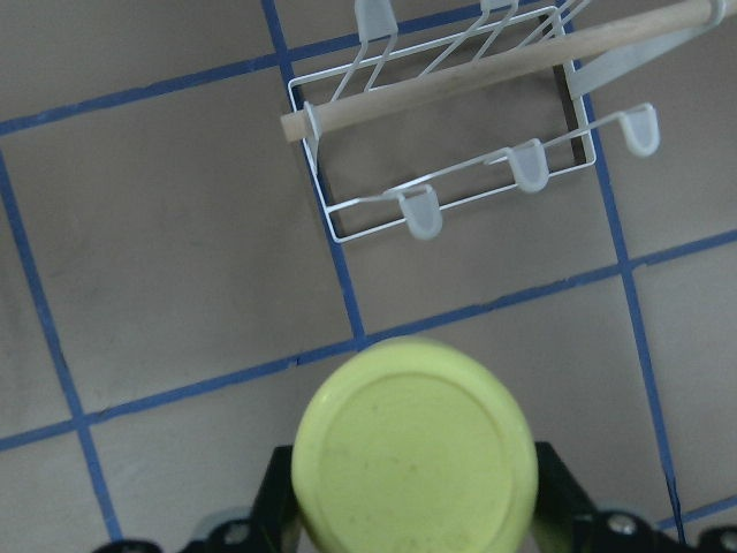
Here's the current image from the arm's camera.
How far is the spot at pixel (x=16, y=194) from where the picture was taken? 16.6 inches
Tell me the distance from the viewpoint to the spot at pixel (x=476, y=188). 17.7 inches
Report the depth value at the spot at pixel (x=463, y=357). 5.3 inches
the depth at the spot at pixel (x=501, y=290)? 18.1 inches
